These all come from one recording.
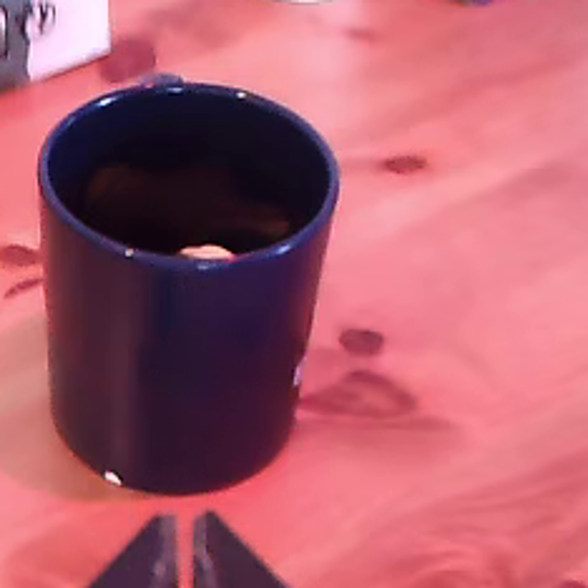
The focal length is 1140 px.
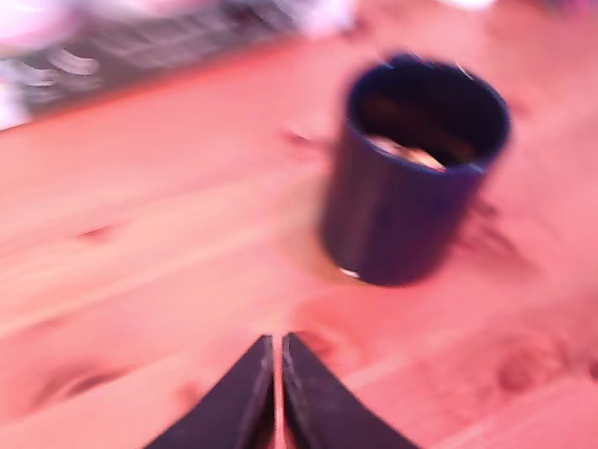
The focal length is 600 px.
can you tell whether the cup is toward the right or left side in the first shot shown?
left
